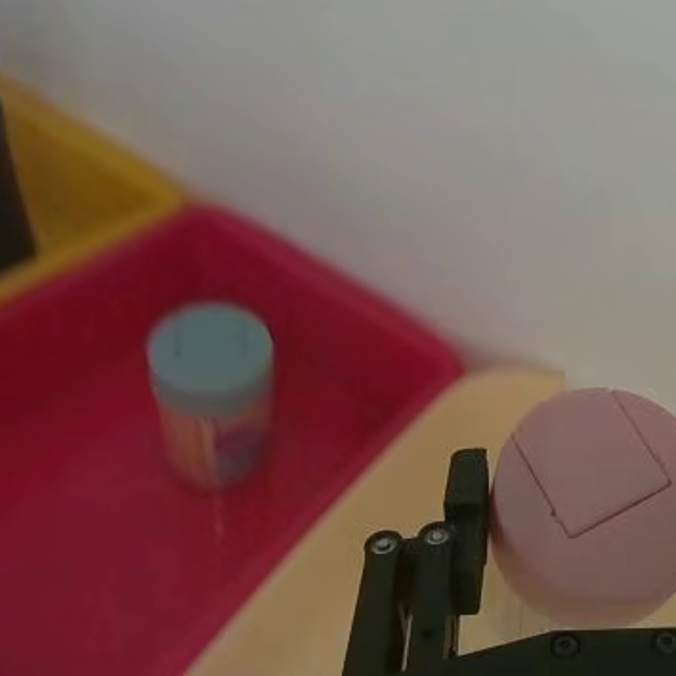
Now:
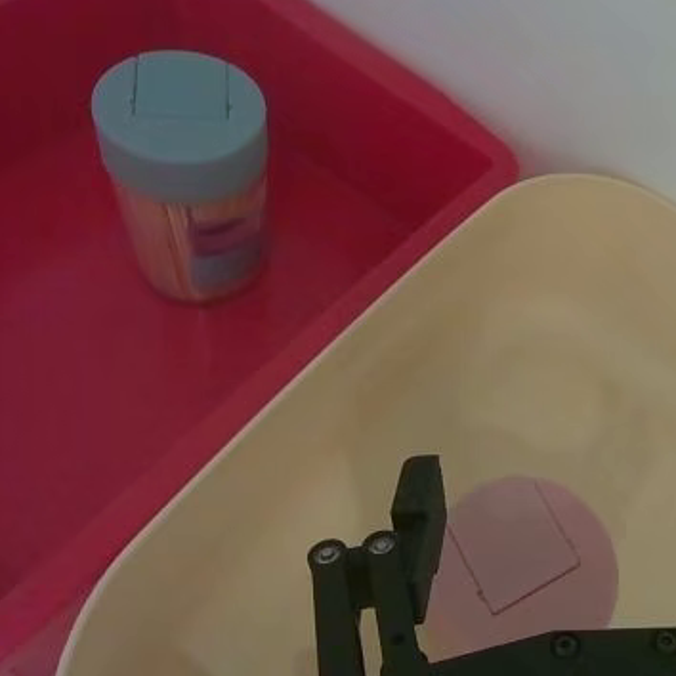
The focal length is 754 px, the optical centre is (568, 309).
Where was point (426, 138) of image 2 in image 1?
[392, 351]
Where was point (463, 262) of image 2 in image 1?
[422, 446]
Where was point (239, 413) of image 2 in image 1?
[257, 575]
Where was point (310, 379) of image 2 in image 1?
[308, 546]
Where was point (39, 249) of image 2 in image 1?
[93, 457]
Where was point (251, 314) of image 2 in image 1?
[258, 497]
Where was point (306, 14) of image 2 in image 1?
[300, 264]
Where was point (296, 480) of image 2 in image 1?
[296, 629]
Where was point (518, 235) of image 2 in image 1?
[465, 421]
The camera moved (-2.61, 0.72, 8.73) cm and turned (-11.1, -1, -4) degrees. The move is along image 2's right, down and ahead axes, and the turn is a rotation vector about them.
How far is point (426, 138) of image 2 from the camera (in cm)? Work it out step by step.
In image 1: (392, 351)
Lens distortion: small
Corrected for the turn = (392, 351) rotated by (11.1, 1, 4) degrees = (407, 192)
Shift in y = 192 - 138 = 54 px
Pixels from centre = 192 - 309 = -117 px
Depth = (focal length · move down - pixels from centre · move ahead) / shift = (754 · 0.72 - (-117) · 8.73) / 54 = (542.88 - (-1021.41)) / 54 = 1564.29 / 54 = 29.0 cm
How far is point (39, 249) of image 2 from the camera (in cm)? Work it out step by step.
In image 1: (93, 457)
Lens distortion: too large to triangulate
Depth by eye ≈ 27.1 cm
